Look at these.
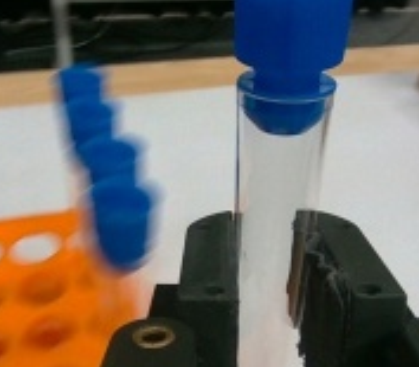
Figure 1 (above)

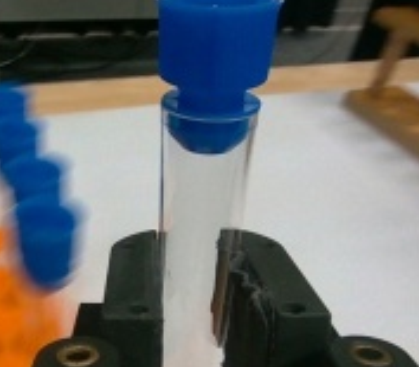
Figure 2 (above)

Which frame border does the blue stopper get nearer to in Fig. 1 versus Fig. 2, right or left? Right.
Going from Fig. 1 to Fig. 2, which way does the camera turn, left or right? Right.
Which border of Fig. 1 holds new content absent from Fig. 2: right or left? Left.
